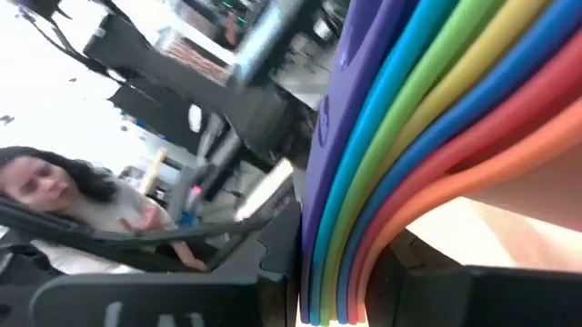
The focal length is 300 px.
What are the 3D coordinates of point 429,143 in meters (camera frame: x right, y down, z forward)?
(0.024, -0.004, 0.053)

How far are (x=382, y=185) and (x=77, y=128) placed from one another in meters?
3.75

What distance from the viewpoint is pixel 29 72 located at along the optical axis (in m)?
2.92

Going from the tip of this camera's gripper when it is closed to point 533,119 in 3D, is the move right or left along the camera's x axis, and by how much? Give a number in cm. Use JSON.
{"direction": "right", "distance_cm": 2.7}

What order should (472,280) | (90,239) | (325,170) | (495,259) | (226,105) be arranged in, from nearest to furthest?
(472,280) → (325,170) → (495,259) → (226,105) → (90,239)

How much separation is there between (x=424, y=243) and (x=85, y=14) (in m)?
0.50

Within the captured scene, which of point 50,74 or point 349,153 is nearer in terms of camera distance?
point 349,153

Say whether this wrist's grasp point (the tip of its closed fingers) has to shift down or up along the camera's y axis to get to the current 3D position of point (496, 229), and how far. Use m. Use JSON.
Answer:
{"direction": "down", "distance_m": 0.031}

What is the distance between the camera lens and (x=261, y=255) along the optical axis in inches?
2.62

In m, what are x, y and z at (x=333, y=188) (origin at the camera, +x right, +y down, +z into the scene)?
(0.008, 0.005, 0.065)

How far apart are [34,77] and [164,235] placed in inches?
139.89

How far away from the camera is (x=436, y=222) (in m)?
0.28

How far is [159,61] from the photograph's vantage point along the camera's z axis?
40.9cm

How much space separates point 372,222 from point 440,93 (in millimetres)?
31

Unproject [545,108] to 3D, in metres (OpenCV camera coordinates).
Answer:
(0.038, -0.009, 0.044)

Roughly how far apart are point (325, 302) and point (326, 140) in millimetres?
46

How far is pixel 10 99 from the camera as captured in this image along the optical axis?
2839mm

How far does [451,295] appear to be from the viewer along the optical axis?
1.81 inches

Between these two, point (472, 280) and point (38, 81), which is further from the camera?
point (38, 81)

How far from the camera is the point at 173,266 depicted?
583mm

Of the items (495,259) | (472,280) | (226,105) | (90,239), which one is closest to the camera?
(472,280)

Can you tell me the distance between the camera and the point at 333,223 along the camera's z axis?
0.07 metres

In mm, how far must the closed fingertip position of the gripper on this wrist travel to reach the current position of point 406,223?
47

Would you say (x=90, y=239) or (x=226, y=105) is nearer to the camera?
(x=226, y=105)

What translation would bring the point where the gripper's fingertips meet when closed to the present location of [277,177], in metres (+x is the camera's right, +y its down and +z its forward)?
(-0.042, 0.002, 0.437)

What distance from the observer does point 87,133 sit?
304.8 centimetres
